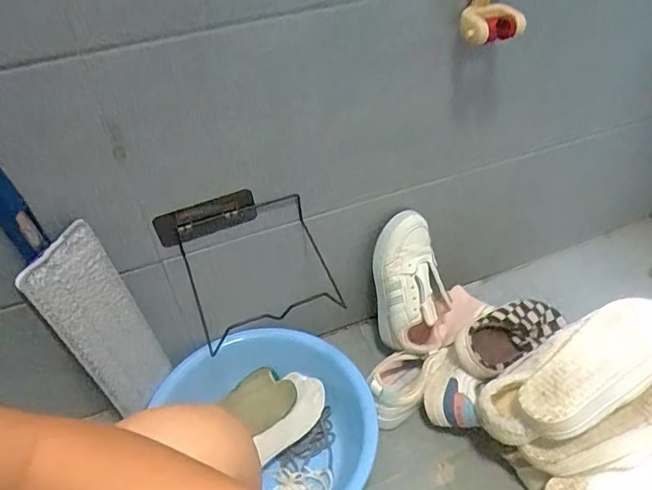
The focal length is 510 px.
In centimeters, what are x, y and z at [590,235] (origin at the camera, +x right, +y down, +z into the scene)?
(54.4, -2.0, 104.8)

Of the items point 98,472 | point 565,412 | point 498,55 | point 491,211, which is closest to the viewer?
point 98,472

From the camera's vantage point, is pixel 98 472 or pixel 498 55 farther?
pixel 498 55

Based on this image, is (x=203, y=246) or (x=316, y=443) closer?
(x=203, y=246)

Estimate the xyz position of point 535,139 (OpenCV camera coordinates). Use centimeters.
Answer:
(34.9, -17.6, 85.3)

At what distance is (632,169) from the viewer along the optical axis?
3.234 feet

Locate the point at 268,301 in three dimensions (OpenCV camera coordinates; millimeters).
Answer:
(-91, 90, 817)

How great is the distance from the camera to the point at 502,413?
0.694 m

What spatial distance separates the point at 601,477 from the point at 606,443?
0.142 feet

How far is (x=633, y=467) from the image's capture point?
2.135 ft

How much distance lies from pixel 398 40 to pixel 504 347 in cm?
51.1

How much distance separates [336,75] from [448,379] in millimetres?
494

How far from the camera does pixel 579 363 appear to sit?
65.7 centimetres

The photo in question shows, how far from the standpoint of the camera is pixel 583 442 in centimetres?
66.0

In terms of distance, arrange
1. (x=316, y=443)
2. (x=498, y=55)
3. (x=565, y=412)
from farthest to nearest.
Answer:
(x=316, y=443) → (x=498, y=55) → (x=565, y=412)

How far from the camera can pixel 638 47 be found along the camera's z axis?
0.818 meters

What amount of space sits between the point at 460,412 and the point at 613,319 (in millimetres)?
246

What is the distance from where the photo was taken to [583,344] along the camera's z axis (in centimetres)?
67.9

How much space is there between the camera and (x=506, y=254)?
1.006m

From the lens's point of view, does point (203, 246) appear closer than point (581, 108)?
Yes

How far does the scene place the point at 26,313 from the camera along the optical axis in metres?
0.645

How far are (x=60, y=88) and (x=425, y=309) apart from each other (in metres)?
0.562

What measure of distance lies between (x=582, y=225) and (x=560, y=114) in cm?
28.1
